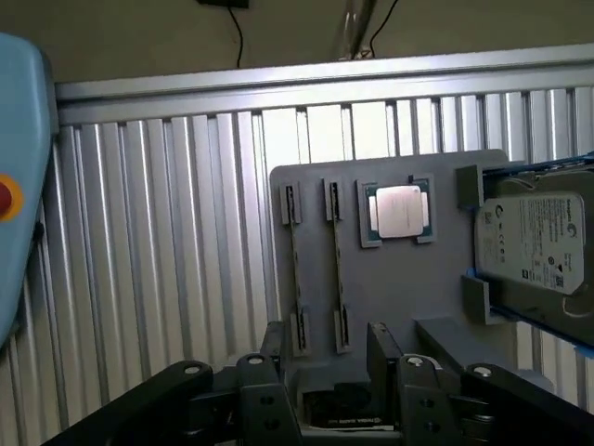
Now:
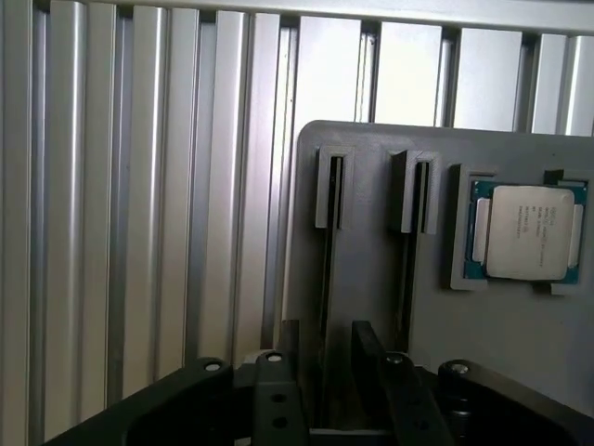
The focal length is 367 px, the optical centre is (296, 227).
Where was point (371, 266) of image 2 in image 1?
[319, 241]
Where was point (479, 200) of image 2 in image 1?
[369, 197]
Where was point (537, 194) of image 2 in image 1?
[399, 190]
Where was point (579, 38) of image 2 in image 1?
[417, 100]
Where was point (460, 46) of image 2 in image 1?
[352, 114]
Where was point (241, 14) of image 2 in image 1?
[230, 114]
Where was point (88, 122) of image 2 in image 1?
[153, 184]
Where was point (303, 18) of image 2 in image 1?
[263, 111]
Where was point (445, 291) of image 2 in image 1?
[363, 249]
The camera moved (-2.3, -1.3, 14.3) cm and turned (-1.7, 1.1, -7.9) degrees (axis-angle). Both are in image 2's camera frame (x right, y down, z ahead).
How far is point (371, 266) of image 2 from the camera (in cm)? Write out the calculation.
Same point in image 1: (319, 241)
Lens distortion: small
With the camera's turn undone = (319, 241) rotated by (1.7, -1.1, 7.9) degrees = (311, 233)
Disparity in x = 311 - 371 = -60 px
Pixels from centre = 311 - 296 = 15 px
Depth = (focal length * move right - pixels from centre * move ahead) / disparity = (367 * (-2.3) - 15 * 14.3) / (-60) = (-844.1 - 214.5) / (-60) = -1058.6 / (-60) = 17.6 cm
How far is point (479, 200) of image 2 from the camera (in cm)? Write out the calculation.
Same point in image 1: (369, 197)
Lens distortion: small
With the camera's turn undone = (369, 197) rotated by (1.7, -1.1, 7.9) degrees = (366, 196)
Disparity in x = 366 - 479 = -113 px
Pixels from centre = 366 - 296 = 70 px
Depth = (focal length * move right - pixels from centre * move ahead) / disparity = (367 * (-2.3) - 70 * 14.3) / (-113) = (-844.1 - 1001) / (-113) = -1845.1 / (-113) = 16.3 cm
